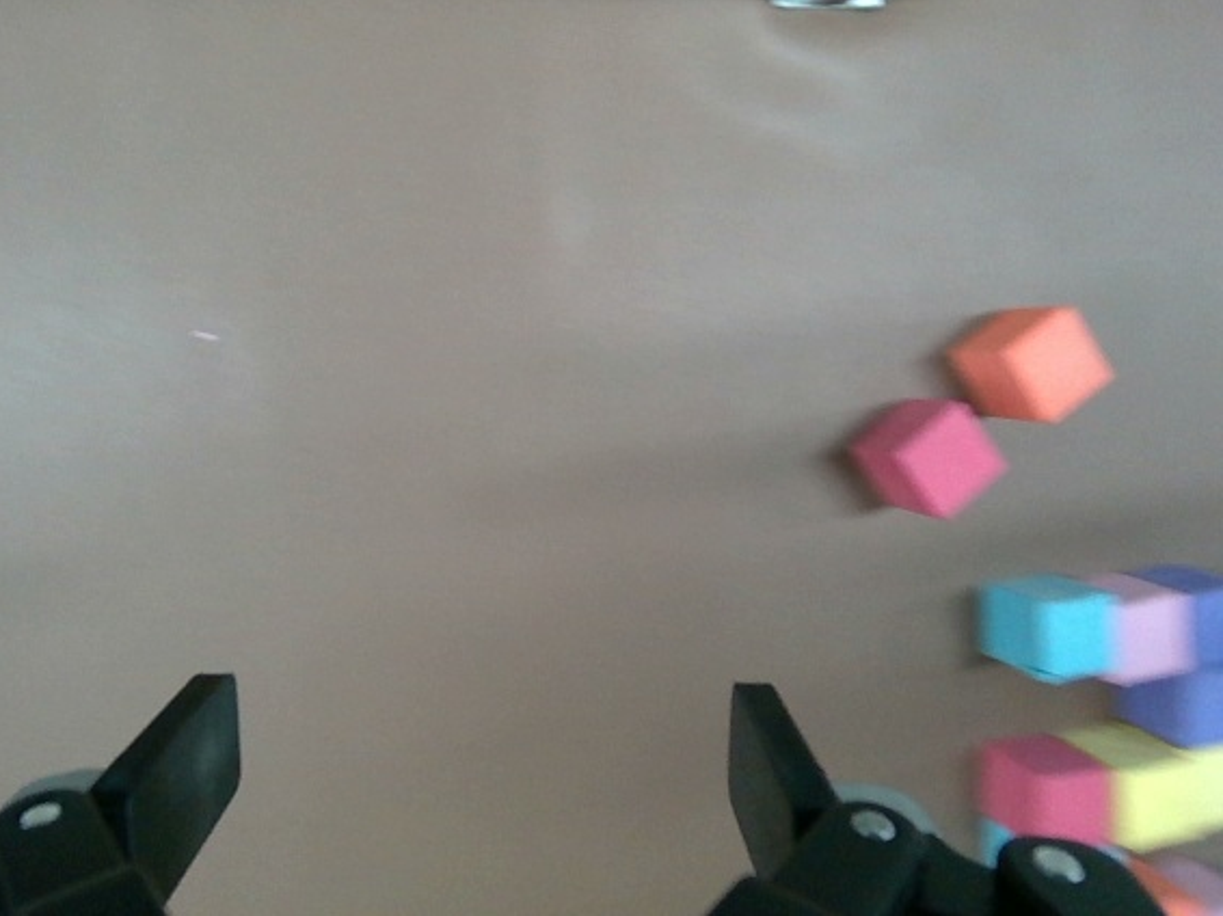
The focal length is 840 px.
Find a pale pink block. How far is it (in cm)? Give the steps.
Location: (1152, 618)
Edges: (1139, 579), (1153, 680)
Apparent size = √((1153 - 1139)² + (680 - 579)²) = 102 px
Real size ≈ 7.4 cm
Depth = focal length · real size / apparent size = 840 · 7.4 / 102 = 60.9 cm
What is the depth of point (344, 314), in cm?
55.3
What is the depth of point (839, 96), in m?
0.609
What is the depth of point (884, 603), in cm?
64.3
